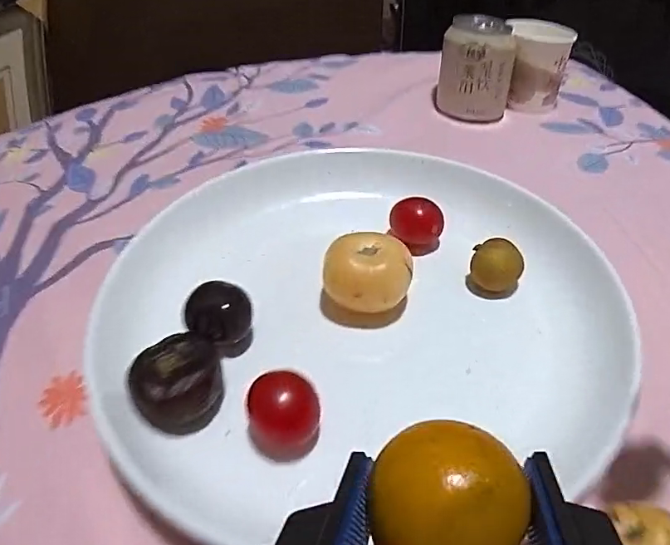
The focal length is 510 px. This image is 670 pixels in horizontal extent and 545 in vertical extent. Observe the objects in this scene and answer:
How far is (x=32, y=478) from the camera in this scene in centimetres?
19.5

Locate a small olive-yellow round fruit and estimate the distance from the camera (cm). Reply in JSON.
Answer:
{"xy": [496, 265], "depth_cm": 24.8}

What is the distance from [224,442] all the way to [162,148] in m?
0.296

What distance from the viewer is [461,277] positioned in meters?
0.272

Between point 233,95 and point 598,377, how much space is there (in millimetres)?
418

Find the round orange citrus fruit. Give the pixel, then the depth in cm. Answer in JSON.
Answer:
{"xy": [451, 502], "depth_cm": 8.8}

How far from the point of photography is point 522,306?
25.4 centimetres

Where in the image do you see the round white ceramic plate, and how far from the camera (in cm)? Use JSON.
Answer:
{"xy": [538, 377], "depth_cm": 21.9}

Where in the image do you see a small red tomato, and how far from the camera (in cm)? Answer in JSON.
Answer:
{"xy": [282, 410], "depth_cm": 18.5}

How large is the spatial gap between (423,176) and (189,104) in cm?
27.7

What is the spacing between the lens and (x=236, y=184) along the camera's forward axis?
30.4 cm

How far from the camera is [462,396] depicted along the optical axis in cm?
21.5

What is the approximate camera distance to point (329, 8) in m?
1.148

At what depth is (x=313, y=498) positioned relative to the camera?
181 millimetres

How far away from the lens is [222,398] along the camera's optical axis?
8.57 inches

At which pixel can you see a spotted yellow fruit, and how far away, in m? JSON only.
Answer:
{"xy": [646, 531], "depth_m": 0.132}

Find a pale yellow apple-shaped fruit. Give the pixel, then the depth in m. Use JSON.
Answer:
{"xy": [368, 271], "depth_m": 0.234}

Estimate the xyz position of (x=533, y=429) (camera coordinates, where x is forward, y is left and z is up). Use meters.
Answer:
(0.195, -0.082, -0.066)

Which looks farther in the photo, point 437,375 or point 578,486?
point 437,375

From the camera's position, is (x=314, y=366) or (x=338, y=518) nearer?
(x=338, y=518)

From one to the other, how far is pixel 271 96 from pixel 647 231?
35.3 centimetres

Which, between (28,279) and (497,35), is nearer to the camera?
(28,279)

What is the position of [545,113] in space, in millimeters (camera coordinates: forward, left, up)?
(460, -200, 164)
